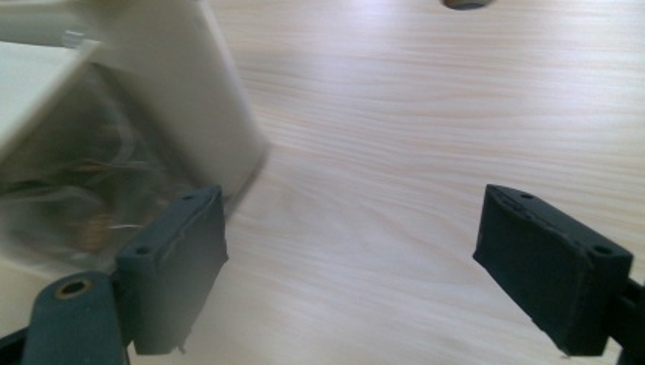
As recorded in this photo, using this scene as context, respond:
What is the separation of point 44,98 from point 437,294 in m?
0.178

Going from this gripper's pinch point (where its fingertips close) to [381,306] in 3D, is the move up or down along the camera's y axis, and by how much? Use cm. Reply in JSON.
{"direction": "down", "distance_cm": 5.4}

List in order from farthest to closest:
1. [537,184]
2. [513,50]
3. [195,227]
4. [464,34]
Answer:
[464,34] > [513,50] > [537,184] > [195,227]

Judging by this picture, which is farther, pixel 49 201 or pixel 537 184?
pixel 537 184

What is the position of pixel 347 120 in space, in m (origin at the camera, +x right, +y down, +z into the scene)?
(0.019, -0.045, 0.244)

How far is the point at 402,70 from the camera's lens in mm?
267

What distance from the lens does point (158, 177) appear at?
0.157 meters

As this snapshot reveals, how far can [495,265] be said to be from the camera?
0.090 meters

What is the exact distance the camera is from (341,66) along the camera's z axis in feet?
0.948

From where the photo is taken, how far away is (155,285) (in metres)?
0.065

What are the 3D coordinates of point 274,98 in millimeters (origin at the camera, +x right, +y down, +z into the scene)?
(-40, -71, 280)

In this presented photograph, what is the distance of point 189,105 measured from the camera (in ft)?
0.536

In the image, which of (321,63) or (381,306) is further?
(321,63)

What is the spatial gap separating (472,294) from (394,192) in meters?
0.069

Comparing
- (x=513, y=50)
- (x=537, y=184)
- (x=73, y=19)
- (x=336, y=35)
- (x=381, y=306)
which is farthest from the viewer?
(x=336, y=35)

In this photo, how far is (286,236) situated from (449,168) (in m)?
0.107

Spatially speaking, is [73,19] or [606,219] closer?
[73,19]

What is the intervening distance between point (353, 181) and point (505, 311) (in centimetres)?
10.6

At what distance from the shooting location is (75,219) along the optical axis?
13.3 cm

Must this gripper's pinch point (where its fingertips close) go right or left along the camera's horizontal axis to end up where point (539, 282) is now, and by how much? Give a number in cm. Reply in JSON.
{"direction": "right", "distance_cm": 4.1}

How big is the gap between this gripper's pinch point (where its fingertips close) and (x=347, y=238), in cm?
7.9

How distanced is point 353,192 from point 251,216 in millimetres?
66

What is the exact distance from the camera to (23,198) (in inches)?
4.66

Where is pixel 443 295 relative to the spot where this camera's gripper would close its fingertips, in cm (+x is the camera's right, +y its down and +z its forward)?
(4.9, 4.8, 4.5)

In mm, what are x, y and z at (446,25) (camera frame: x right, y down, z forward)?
(111, -140, 293)

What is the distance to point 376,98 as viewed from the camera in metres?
0.253

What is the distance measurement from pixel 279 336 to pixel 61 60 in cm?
14.7
